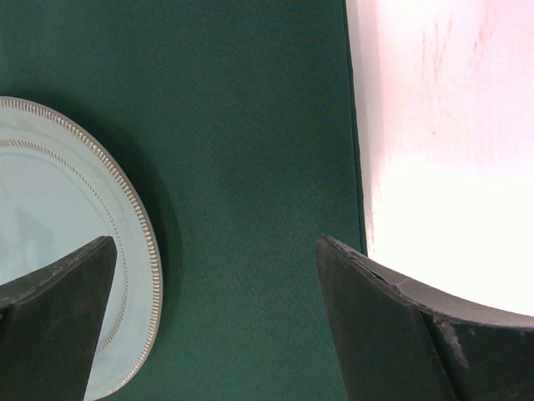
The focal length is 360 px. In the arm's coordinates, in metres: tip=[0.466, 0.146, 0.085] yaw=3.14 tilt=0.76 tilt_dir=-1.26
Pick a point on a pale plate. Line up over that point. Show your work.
Pale plate: at (18, 190)
Going straight down, the gripper lands at: (245, 212)
Gap right in the picture ≈ -0.160 m
Gap up in the picture ≈ 0.008 m
Picture right, in the arm's axes = (cos(yaw), sin(yaw)) = (cos(3.14), sin(3.14)) = (-1.000, 0.002)
Picture up, in the arm's axes = (-sin(yaw), cos(yaw)) = (-0.002, -1.000)
Move = gap right · picture right + gap up · picture up = -0.160 · (-1.000, 0.002) + 0.008 · (-0.002, -1.000) = (0.160, -0.008) m
Goal = tip + move = (0.466, 0.146) + (0.160, -0.008) = (0.626, 0.138) m
Length of the move = √(0.160² + (-0.008)²) = 0.160 m
Lined up to begin with (within 0.02 m)? 0.160 ≥ 0.02, so no
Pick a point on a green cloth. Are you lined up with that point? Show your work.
Green cloth: at (204, 83)
Going straight down, the gripper lands at: (245, 212)
Gap right in the picture ≈ -0.024 m
Gap up in the picture ≈ 0.073 m
Picture right, in the arm's axes = (cos(yaw), sin(yaw)) = (cos(3.14), sin(3.14)) = (-1.000, 0.002)
Picture up, in the arm's axes = (-sin(yaw), cos(yaw)) = (-0.002, -1.000)
Move = gap right · picture right + gap up · picture up = -0.024 · (-1.000, 0.002) + 0.073 · (-0.002, -1.000) = (0.024, -0.073) m
Goal = tip + move = (0.466, 0.146) + (0.024, -0.073) = (0.490, 0.073) m
Length of the move = √(0.024² + (-0.073)²) = 0.077 m
Lined up (within 0.02 m)? 0.077 ≥ 0.02, so no
